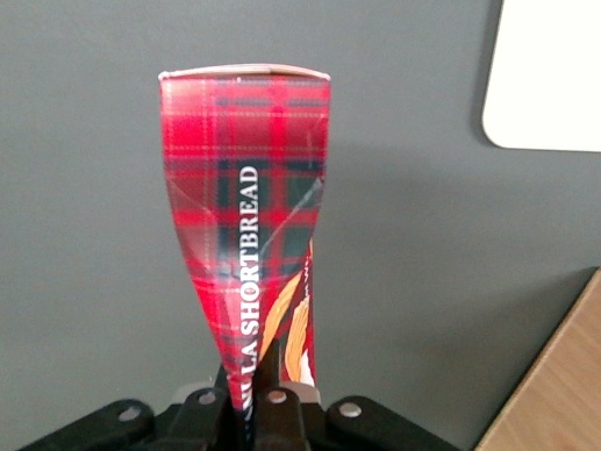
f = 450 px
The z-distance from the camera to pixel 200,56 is 44 centimetres.
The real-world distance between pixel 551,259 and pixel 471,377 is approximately 18 centimetres.
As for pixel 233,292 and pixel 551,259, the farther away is pixel 551,259.
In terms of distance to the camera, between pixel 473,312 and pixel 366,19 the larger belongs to pixel 473,312.
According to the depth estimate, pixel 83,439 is 10 centimetres from the camera.
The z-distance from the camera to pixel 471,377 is 61 centimetres.
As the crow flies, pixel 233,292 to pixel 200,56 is 38 centimetres.
